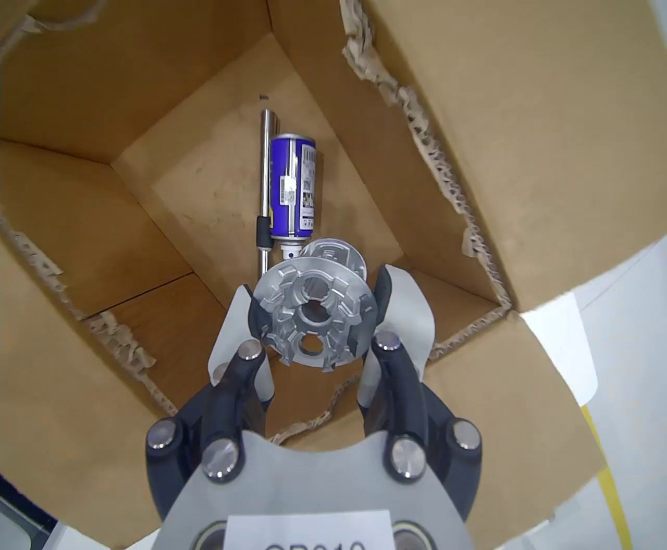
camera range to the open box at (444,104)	123 mm
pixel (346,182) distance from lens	276 mm
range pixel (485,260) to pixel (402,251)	148 mm
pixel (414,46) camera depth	115 mm
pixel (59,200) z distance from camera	176 mm
